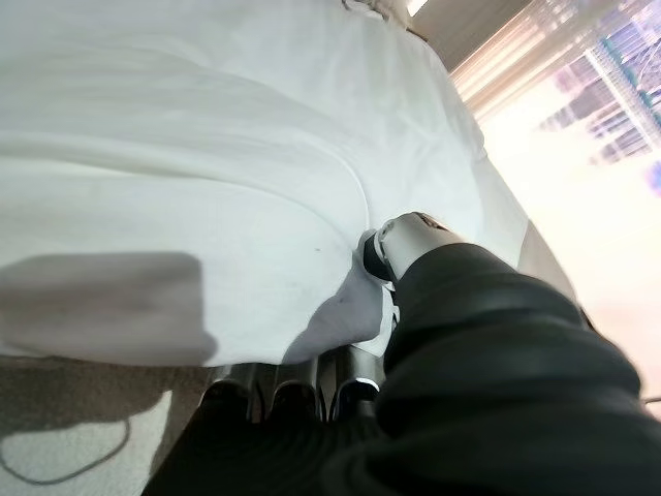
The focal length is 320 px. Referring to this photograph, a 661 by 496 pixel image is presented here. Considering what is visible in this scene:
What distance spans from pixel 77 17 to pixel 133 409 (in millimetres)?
371

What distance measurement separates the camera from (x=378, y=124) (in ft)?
1.892

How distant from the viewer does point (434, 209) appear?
568mm

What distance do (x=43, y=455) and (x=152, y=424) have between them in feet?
0.212

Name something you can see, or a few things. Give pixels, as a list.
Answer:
- cloth (207, 187)

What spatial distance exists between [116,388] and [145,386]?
0.063 ft

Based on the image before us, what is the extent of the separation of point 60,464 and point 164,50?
0.388m

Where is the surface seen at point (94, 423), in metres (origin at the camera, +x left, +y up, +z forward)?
(0.169, -0.120, 0.223)

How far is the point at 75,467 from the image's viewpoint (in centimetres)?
20.9

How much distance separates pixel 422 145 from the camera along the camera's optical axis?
656 millimetres

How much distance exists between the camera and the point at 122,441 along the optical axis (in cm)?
22.8

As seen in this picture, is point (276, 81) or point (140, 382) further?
point (276, 81)

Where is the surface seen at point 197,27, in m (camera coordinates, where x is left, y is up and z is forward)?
(0.168, 0.285, 0.393)

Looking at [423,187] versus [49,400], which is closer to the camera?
[49,400]

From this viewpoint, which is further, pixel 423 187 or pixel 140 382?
pixel 423 187

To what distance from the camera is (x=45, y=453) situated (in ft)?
0.667

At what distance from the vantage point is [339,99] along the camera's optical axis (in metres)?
0.530

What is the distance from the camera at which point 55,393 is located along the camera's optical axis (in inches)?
8.53
